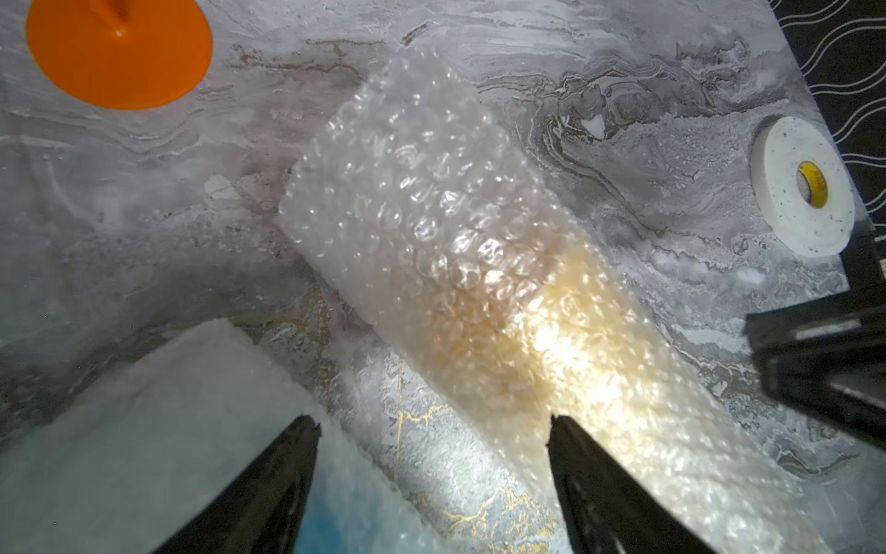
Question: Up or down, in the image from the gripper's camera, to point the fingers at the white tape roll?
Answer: up

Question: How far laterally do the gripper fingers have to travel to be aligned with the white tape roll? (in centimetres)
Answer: right by 33.7

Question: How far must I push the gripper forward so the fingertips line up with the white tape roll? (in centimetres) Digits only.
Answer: 23.5

